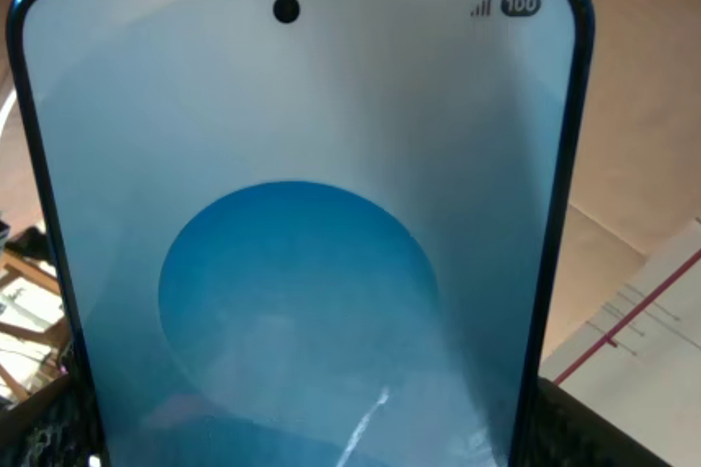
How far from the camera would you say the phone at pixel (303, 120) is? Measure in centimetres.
7.5 centimeters.
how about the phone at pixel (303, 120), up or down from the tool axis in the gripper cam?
Up.
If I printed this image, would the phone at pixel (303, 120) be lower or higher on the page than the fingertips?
Higher.
